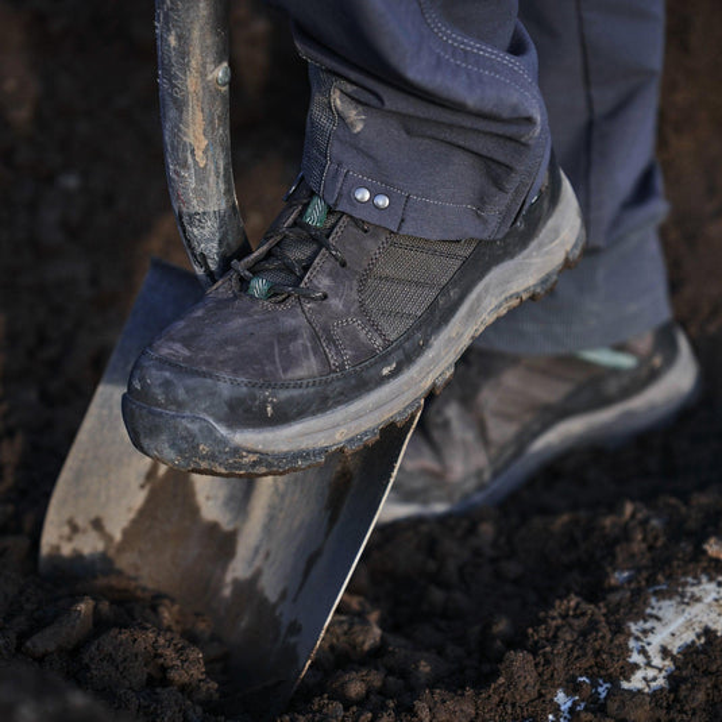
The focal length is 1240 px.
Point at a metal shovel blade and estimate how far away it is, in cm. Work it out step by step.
Position in the image: (215, 525)
Endpoints: (89, 412), (328, 618)
Size in pixels = sqrt((328 - 89)^2 + (618 - 412)^2) = 316 px
True size: about 19.3 cm
Distance = focal length * true size / size in pixels = 1240 * 19.3 / 316 = 75.7 cm
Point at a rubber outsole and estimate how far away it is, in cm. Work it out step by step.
Position in the image: (382, 401)
Endpoints: (184, 470), (585, 239)
Size in pixels = sqrt((585 - 184)^2 + (470 - 239)^2) = 463 px
True size: about 24.6 cm
Distance = focal length * true size / size in pixels = 1240 * 24.6 / 463 = 65.9 cm
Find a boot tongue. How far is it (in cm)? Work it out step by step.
Position in the image: (293, 251)
Endpoints: (258, 297), (328, 207)
Size in pixels = sqrt((328 - 258)^2 + (297 - 207)^2) = 114 px
True size: about 6.2 cm
Distance = focal length * true size / size in pixels = 1240 * 6.2 / 114 = 67.4 cm
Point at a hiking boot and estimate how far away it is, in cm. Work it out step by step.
Position in the image: (334, 334)
Endpoints: (131, 431), (576, 216)
Size in pixels = sqrt((576 - 131)^2 + (431 - 216)^2) = 494 px
True size: about 26.3 cm
Distance = focal length * true size / size in pixels = 1240 * 26.3 / 494 = 66.0 cm
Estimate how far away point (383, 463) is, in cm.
71.8
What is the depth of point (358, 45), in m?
0.613
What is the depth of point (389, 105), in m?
0.636
